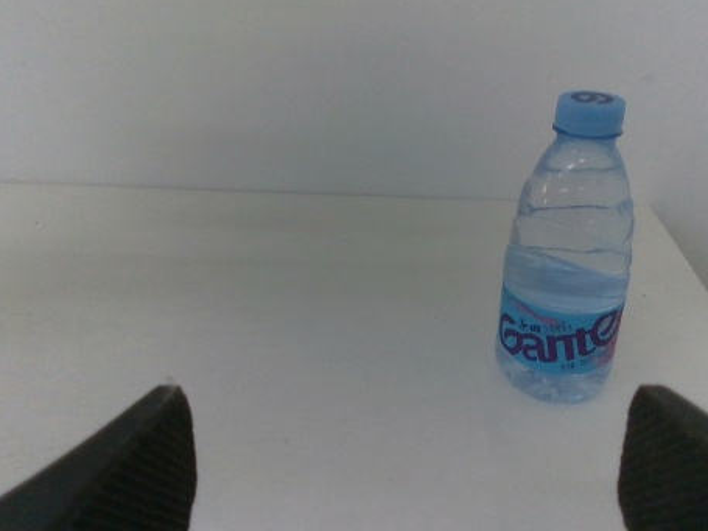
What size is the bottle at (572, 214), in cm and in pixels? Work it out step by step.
Real span ~ 16.5 cm
Opposite edges: (550, 401), (588, 92)
Span in pixels = sqrt((588 - 550)**2 + (401 - 92)**2) = 311 px
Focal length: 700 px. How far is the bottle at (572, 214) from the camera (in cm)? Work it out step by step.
Distance from the camera = focal length * real span / span in pixels = 700 * 16.5 / 311 = 37.1 cm
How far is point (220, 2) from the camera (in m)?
0.57
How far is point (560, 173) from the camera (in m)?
0.35
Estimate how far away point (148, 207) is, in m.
0.61
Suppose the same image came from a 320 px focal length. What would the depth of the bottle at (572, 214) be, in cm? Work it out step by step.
Distance from the camera = focal length * real span / span in pixels = 320 * 16.5 / 311 = 17.0 cm
